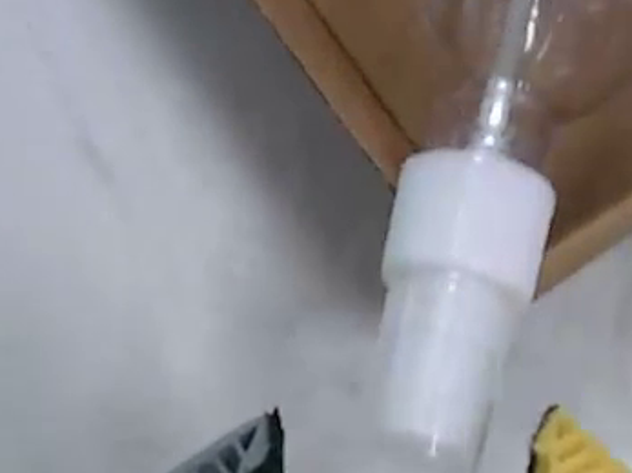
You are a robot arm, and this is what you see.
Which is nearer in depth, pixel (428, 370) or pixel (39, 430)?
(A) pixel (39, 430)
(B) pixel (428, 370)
(B)

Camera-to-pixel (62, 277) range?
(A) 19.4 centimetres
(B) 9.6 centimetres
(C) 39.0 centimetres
(A)

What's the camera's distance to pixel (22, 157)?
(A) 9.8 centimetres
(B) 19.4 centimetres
(B)

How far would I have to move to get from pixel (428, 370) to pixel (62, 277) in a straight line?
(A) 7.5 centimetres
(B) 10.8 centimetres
(B)

